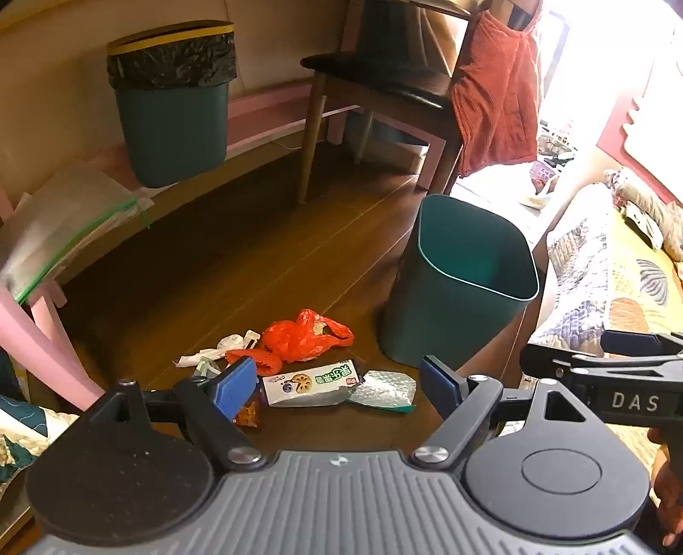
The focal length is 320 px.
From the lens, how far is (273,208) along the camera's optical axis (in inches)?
35.82

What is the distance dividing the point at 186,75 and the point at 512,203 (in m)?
1.368

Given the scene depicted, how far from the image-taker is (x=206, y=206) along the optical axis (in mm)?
861

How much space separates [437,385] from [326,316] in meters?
0.595

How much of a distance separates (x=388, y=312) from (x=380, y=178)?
687mm

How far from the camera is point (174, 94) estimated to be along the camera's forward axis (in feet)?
1.315

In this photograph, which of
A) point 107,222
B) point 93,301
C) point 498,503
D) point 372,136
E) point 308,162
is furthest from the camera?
point 372,136

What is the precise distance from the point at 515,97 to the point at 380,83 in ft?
0.954

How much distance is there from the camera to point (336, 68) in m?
0.608

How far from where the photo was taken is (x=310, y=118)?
0.728 m

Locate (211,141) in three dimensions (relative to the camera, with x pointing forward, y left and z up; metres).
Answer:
(0.524, 0.247, 0.277)

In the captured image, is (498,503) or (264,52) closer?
(498,503)

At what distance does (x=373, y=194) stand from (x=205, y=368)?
77.6cm

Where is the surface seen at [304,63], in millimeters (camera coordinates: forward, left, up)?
(624, 91, 536)

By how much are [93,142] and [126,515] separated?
77.4cm

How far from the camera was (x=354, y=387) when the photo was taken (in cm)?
56.6

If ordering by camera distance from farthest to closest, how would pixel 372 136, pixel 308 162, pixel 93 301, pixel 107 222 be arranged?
pixel 372 136 > pixel 308 162 > pixel 93 301 > pixel 107 222

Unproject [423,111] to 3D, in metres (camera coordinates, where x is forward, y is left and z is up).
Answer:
(0.585, -0.173, 0.370)

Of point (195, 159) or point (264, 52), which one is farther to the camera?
point (264, 52)

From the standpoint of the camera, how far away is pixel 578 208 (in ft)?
1.986

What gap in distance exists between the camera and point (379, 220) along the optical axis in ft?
3.138

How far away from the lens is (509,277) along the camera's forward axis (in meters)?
0.561

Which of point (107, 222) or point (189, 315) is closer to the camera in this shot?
point (107, 222)
